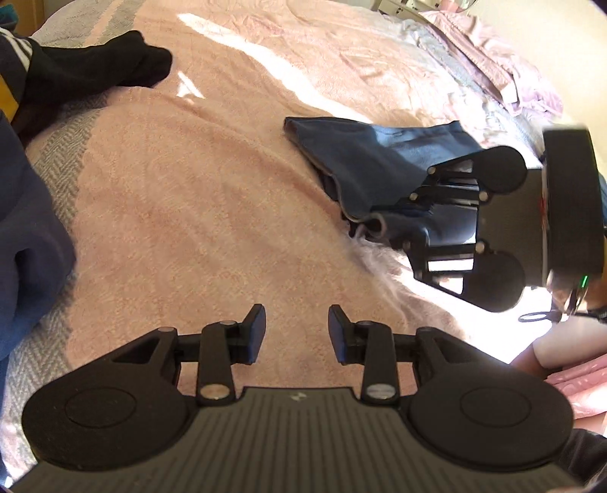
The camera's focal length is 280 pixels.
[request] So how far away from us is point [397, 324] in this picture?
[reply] 23.0 cm.
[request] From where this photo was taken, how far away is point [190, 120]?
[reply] 28.9 cm.
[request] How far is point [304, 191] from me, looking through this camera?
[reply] 27.8 cm.
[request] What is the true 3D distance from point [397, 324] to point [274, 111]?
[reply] 29.5 cm.
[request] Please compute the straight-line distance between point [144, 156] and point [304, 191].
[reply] 16.6 cm.
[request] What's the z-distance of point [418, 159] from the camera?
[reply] 31.2 cm.
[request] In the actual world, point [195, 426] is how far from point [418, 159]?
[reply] 34.3 cm.
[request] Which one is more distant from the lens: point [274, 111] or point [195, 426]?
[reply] Point [274, 111].
